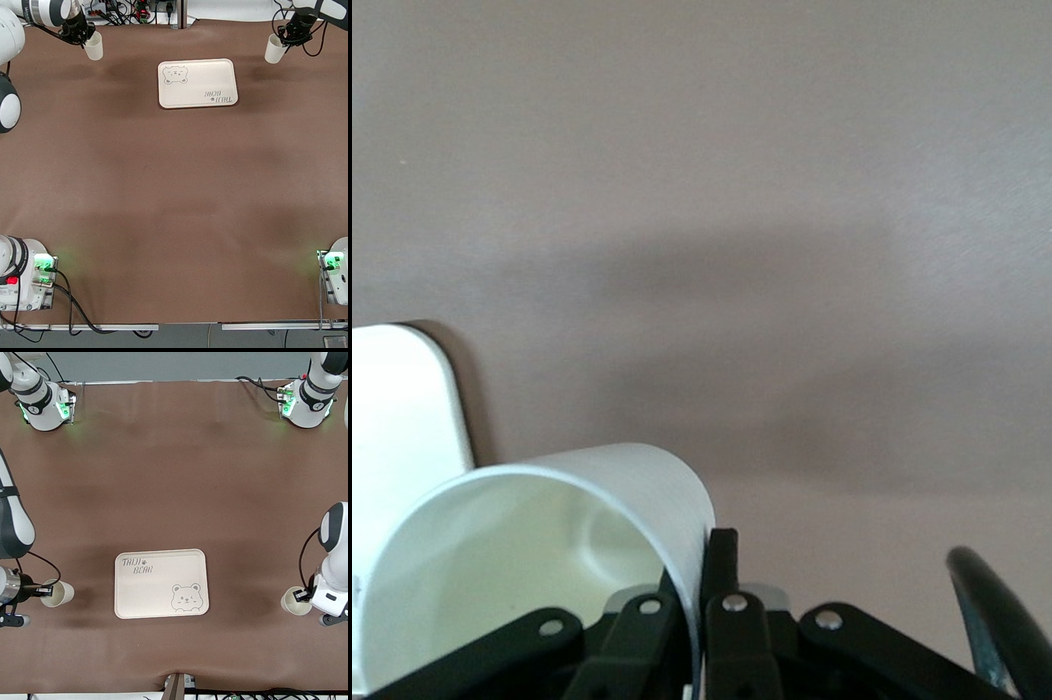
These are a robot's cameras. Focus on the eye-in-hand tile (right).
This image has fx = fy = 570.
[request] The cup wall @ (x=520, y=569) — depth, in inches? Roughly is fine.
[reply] About 7 inches.
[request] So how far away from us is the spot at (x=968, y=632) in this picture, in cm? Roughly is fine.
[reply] That's 17 centimetres.
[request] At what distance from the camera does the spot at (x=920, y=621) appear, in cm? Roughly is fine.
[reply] It's 27 centimetres away.
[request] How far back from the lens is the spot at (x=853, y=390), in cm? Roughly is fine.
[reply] Looks like 26 centimetres.
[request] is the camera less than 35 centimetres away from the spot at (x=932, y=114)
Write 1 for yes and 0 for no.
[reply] 1
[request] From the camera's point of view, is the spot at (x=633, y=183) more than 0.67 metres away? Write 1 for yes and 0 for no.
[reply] 0
